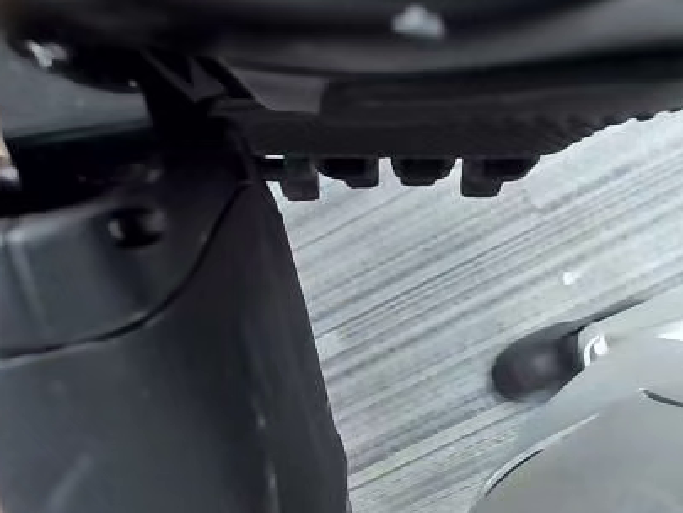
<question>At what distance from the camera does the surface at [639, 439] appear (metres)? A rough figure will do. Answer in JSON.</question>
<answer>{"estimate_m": 0.09}</answer>
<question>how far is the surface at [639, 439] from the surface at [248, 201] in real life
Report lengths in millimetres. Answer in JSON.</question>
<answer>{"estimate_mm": 84}</answer>
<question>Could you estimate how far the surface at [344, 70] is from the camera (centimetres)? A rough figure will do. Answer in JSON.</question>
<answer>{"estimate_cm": 6}</answer>
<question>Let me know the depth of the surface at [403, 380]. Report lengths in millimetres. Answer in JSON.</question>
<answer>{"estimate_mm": 598}</answer>
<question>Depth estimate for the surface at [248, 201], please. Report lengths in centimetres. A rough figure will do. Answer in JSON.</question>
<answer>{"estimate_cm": 6}</answer>
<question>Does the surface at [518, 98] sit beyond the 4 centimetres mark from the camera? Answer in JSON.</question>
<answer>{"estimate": true}</answer>
